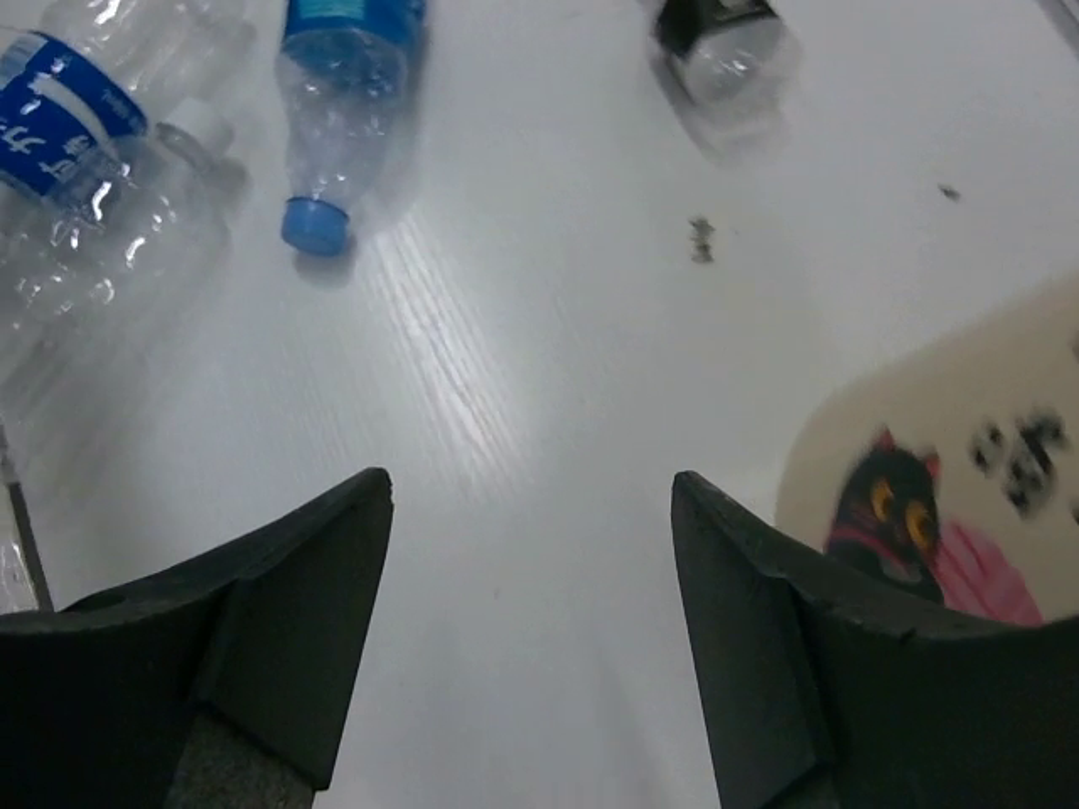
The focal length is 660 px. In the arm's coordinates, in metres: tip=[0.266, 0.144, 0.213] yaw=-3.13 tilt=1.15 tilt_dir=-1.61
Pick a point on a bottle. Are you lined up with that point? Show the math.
Bottle: pixel (346, 58)
Spot straight below the gripper: (503, 541)
Gap right in the picture ≈ -0.090 m
Gap up in the picture ≈ 0.246 m
Picture right, in the arm's axes = (cos(yaw), sin(yaw)) = (cos(-3.13), sin(-3.13)) = (-1.000, -0.012)
Picture up, in the arm's axes = (-sin(yaw), cos(yaw)) = (0.012, -1.000)
Move = gap right × picture right + gap up × picture up = -0.090 × (-1.000, -0.012) + 0.246 × (0.012, -1.000) = (0.093, -0.245) m
Target = tip + move = (0.266, 0.144) + (0.093, -0.245) = (0.359, -0.101) m
Distance to move = √(0.093² + (-0.245)²) = 0.262 m
Lined up (within 0.02 m)? 0.262 ≥ 0.02, so no
